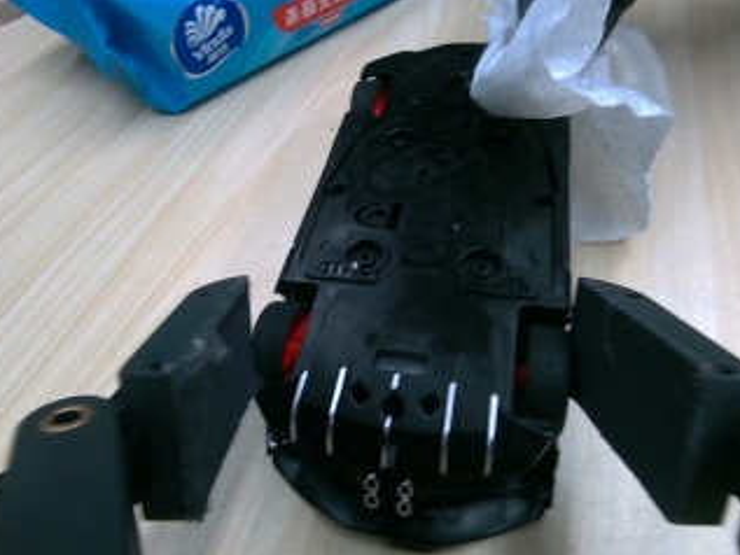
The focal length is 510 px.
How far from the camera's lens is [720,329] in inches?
5.35

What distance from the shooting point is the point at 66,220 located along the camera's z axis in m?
0.192

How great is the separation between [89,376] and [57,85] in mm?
188

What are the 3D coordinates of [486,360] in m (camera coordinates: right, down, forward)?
(0.019, 0.014, 0.084)

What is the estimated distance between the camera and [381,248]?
0.100 m

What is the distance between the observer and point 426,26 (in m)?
0.257

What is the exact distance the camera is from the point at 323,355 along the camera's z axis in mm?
88

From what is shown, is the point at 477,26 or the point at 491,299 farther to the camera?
the point at 477,26

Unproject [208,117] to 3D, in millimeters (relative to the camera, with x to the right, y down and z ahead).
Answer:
(-72, -71, 225)

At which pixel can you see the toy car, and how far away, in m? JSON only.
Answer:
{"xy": [421, 287], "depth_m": 0.094}

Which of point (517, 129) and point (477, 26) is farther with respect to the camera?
point (477, 26)

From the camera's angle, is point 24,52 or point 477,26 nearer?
point 477,26

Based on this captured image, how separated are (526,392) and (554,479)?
0.035 meters

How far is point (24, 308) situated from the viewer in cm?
16.6

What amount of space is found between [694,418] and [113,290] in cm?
16.4

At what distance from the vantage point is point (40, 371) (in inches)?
5.91

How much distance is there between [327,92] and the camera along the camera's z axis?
22.8cm

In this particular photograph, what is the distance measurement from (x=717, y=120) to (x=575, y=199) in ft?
0.293
